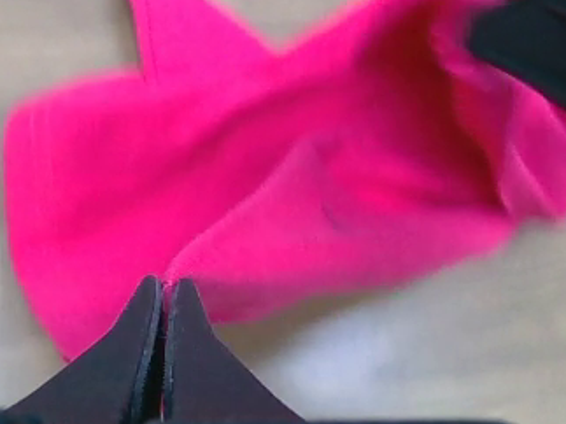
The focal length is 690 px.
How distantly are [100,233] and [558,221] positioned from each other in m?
0.257

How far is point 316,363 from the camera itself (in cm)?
31.7

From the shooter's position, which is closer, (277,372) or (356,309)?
(277,372)

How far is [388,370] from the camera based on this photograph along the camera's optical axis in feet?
1.085

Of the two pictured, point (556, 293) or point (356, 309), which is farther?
point (556, 293)

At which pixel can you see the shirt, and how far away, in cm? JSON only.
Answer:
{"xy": [335, 195], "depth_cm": 33.6}

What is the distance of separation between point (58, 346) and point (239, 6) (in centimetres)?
20.8

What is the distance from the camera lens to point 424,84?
0.376 m

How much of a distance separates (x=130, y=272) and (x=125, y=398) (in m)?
0.210

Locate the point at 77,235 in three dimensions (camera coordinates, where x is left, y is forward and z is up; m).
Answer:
(0.088, 0.285, -0.010)

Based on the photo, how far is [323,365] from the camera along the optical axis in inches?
12.52

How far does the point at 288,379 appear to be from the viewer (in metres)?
0.309

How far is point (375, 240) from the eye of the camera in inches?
13.06

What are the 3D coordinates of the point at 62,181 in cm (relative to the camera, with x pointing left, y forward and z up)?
(9.4, 28.3, 1.3)

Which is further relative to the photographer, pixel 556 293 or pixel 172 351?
pixel 556 293

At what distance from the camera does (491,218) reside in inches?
14.54

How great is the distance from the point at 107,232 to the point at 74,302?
0.115 ft

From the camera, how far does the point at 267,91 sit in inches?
13.17
